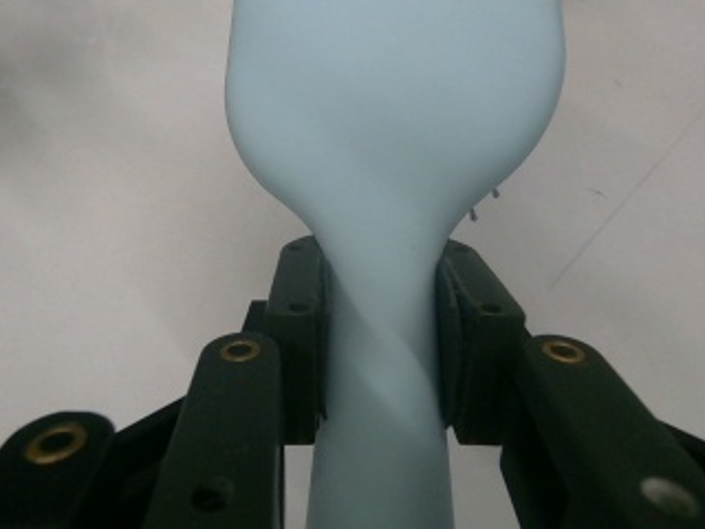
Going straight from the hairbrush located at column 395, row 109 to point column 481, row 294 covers 3 cm.
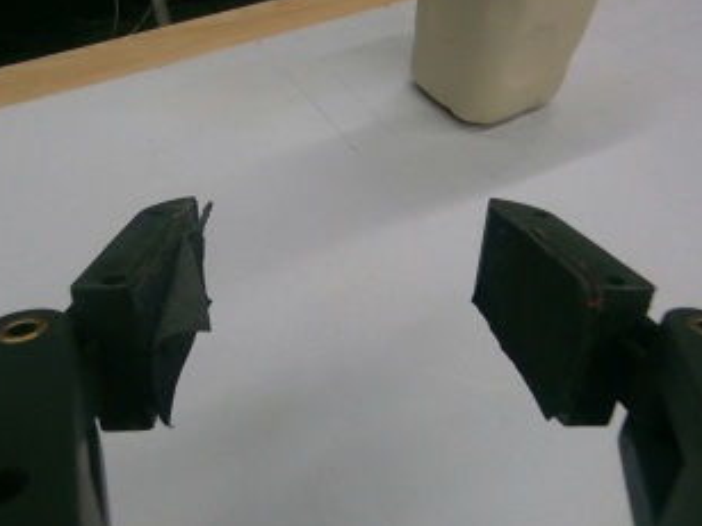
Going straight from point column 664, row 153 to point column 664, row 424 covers 30 cm.
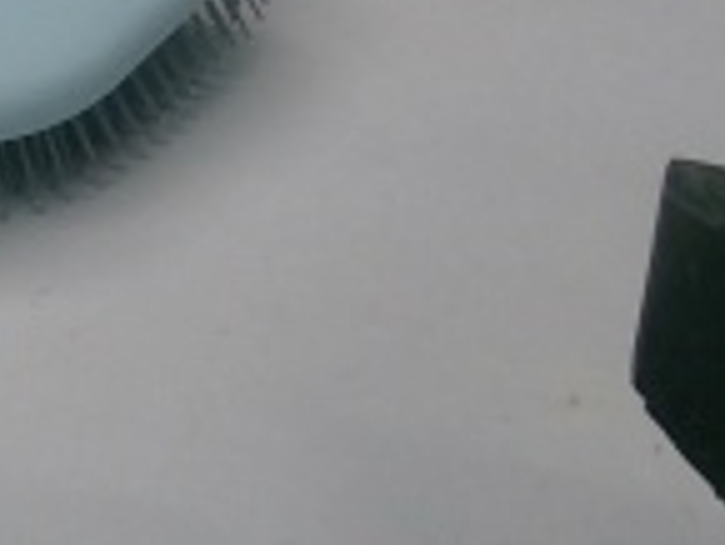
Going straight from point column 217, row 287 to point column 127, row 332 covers 2 cm.
